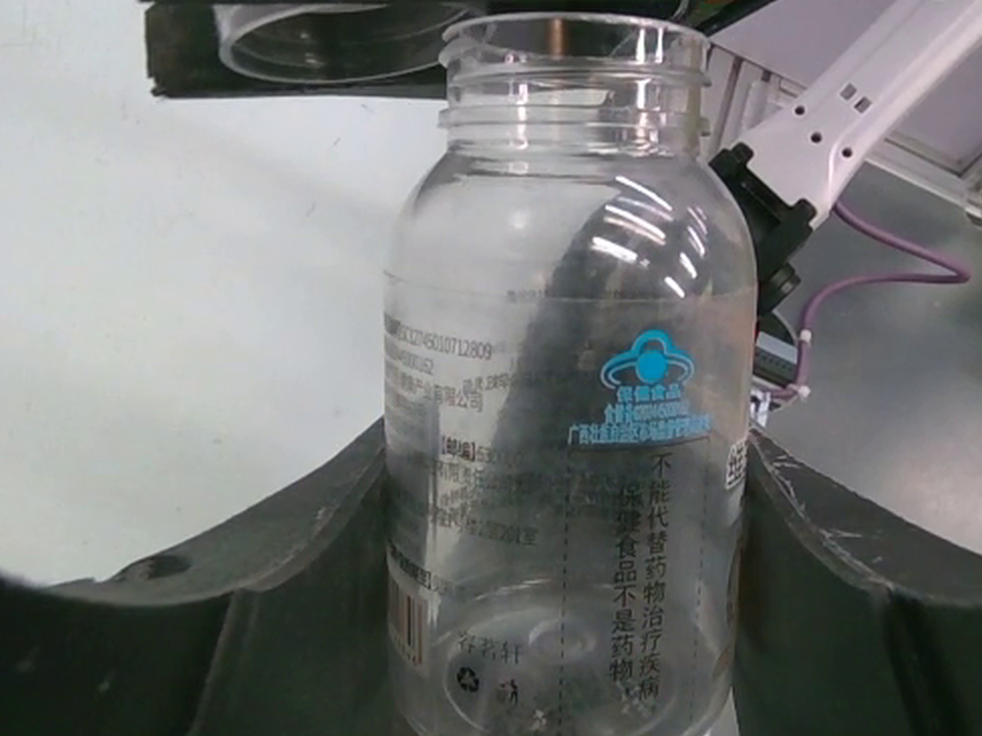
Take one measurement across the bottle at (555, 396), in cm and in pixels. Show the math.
Actual size ≈ 4.7 cm
Edge pixels: (387, 392), (747, 401)
Size in the image = √((747 − 387)² + (401 − 392)²) = 360 px
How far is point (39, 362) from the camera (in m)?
0.420
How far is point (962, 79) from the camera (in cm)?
69.0
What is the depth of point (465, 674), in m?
0.098
